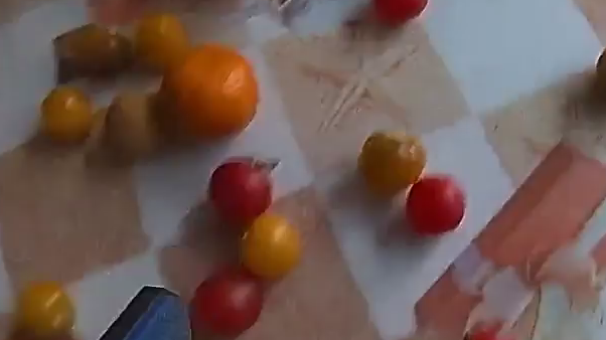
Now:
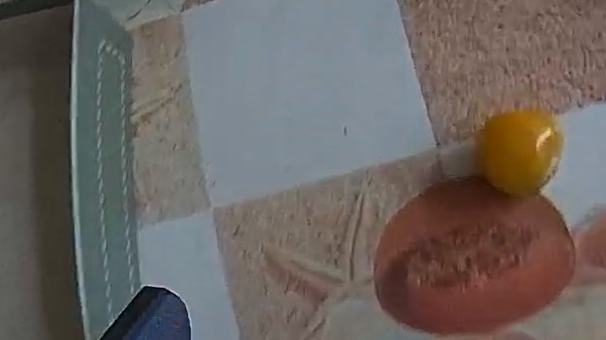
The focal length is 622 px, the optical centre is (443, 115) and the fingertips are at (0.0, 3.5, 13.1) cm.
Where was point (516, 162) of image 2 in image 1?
[37, 319]
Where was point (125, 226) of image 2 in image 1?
out of view
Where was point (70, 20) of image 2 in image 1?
out of view
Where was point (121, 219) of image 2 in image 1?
out of view
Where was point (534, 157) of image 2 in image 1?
[45, 315]
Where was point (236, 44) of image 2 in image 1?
out of view
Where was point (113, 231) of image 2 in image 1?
out of view
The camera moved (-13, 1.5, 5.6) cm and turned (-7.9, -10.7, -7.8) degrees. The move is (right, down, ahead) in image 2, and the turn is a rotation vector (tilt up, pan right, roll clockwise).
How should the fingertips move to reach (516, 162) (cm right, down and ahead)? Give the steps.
In image 1: (37, 319)
Lens distortion: too large to triangulate
Estimated depth ≈ 15.0 cm
Right of the camera = (x − centre x) × depth / focal length = (516 − 443) × 15.0 / 622 = 1.8 cm
Down from the camera = (y − centre y) × depth / focal length = (162 − 115) × 15.0 / 622 = 1.1 cm
From the fingertips = (right, down, depth) − fingertips = (1.8, 1.1, 15.0) − (0.0, 3.5, 13.1) = (1.8, -2.4, 1.9) cm
Is that point where the fingertips would close? no
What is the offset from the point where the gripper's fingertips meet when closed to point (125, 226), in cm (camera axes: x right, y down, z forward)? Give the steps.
In image 1: out of view, so can't triangulate
Estimated depth ≈ 15.3 cm
Right of the camera ≈ -8.7 cm
Down from the camera ≈ 3.1 cm
From the fingertips = (right, down, depth) − fingertips = (-8.7, 3.1, 15.3) − (0.0, 3.5, 13.1) = (-8.7, -0.4, 2.2) cm
Is that point where the fingertips would close? no
